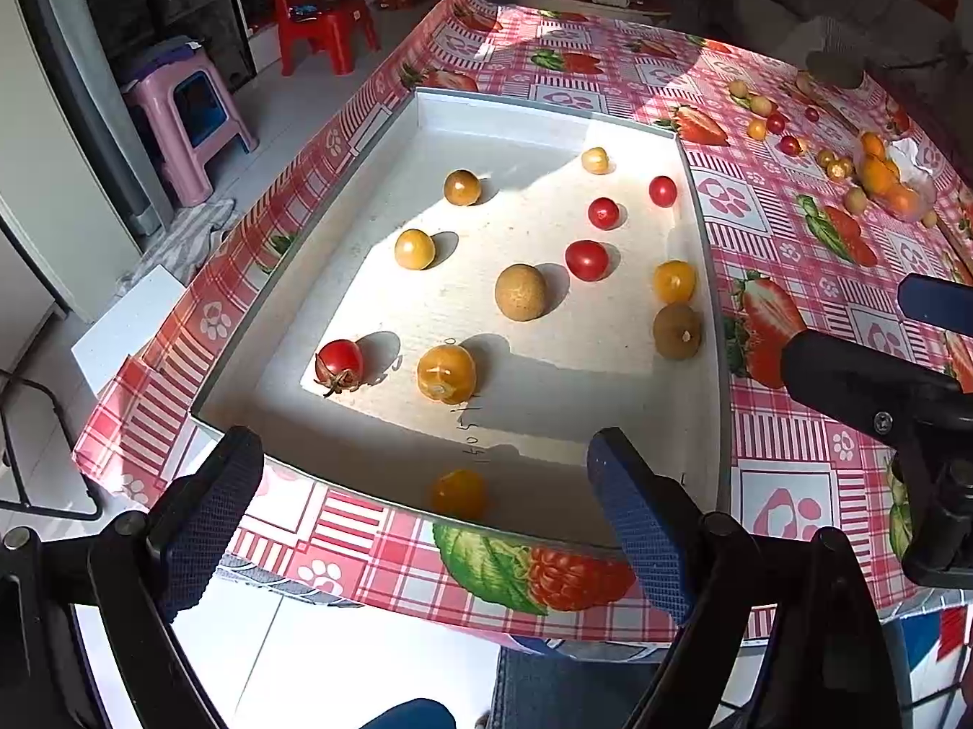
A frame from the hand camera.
Question: If a tool sweeps the tan round fruit located at (521, 292) rightward in the camera image, does the tan round fruit located at (521, 292) get closer to the brown fruit located at (678, 327)?
Answer: Yes

Question: To bring the tan round fruit located at (521, 292) toward the brown fruit located at (678, 327), should the gripper drag it rightward in the image?
Answer: Yes

